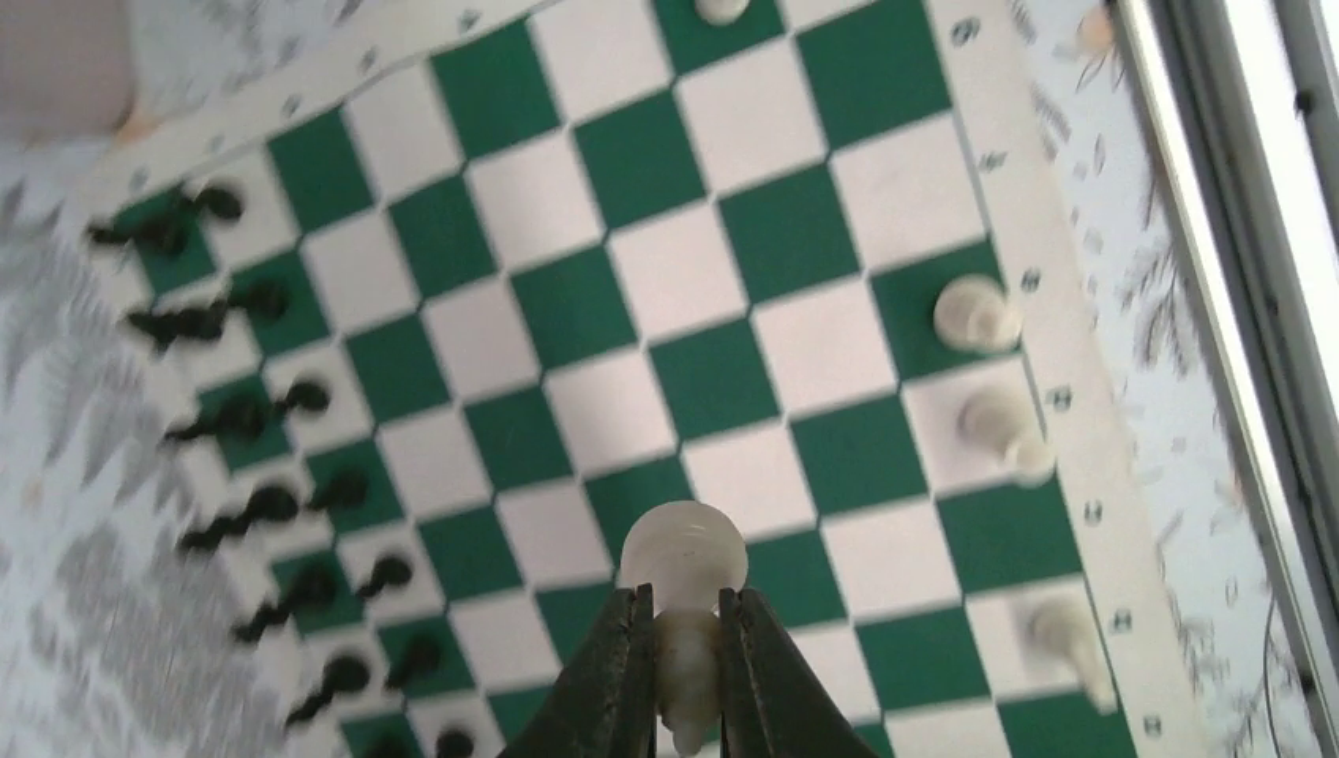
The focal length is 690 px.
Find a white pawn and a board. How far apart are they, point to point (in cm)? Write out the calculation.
White pawn: at (978, 319), depth: about 20.0 cm
Board: at (616, 221), depth: about 22.2 cm
Gap across the image: about 11.3 cm
Depth gap = 22.2 - 20.0 = 2.2 cm
Total distance = sqrt(gap across the image^2 + depth gap^2) = sqrt(11.3^2 + 2.2^2) = 11.5 cm
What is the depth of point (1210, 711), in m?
0.214
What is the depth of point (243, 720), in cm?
30.1
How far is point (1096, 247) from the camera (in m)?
0.196
